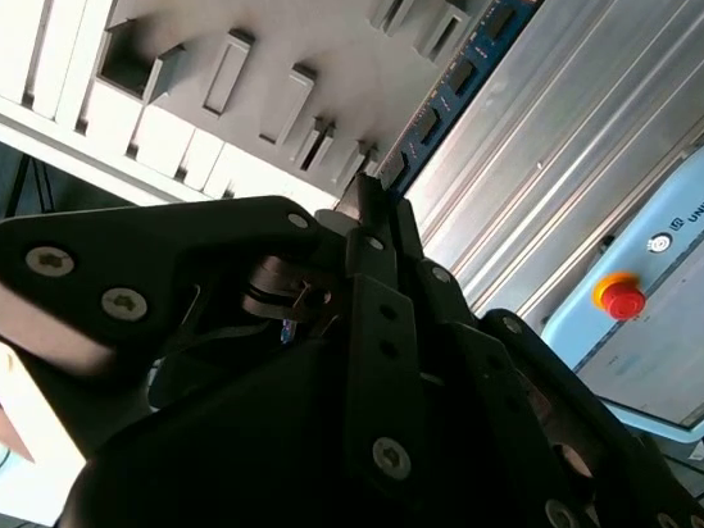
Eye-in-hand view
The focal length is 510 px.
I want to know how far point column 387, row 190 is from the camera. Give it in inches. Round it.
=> 6 in from the camera.
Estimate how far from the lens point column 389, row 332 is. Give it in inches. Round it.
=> Roughly 4 in from the viewpoint.
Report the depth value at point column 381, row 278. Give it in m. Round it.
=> 0.11 m, roughly.
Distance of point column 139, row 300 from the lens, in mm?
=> Close to 77 mm.
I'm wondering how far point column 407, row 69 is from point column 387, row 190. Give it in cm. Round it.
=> Estimated: 21 cm.
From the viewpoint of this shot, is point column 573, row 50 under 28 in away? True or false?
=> True
